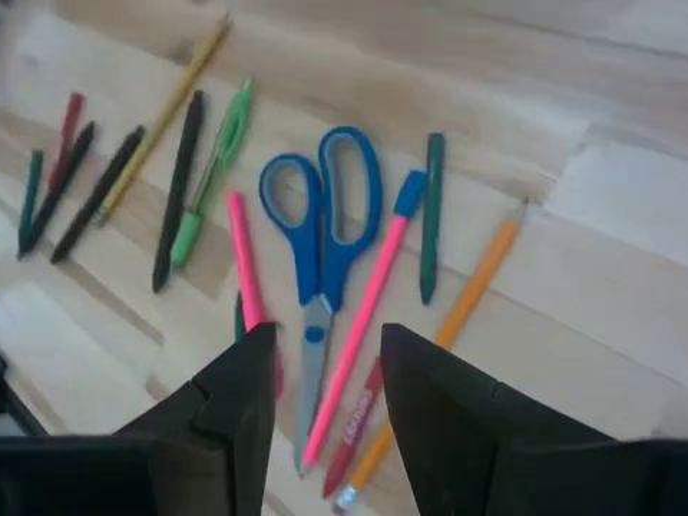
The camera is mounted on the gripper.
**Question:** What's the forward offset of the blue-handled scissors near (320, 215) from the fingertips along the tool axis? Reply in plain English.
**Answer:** Around 6.5 inches forward.

